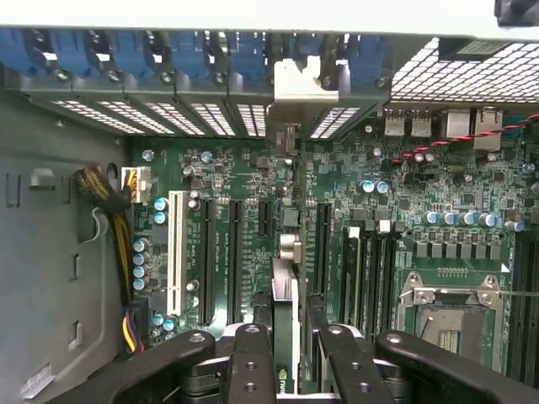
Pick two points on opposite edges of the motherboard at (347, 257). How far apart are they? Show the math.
True size ~ 27.6 cm
Edge pixels: (133, 259), (529, 257)
Size in the image = sqrt((529 - 133)**2 + (259 - 257)**2) = 396 px
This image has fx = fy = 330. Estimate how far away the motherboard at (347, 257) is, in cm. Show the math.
Distance = focal length * true size / size in the image = 330 * 27.6 / 396 = 23.0 cm
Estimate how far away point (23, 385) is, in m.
0.143
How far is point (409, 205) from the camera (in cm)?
23.2
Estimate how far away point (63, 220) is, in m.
0.167
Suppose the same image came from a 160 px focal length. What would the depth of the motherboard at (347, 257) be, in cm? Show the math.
Distance = focal length * true size / size in the image = 160 * 27.6 / 396 = 11.2 cm
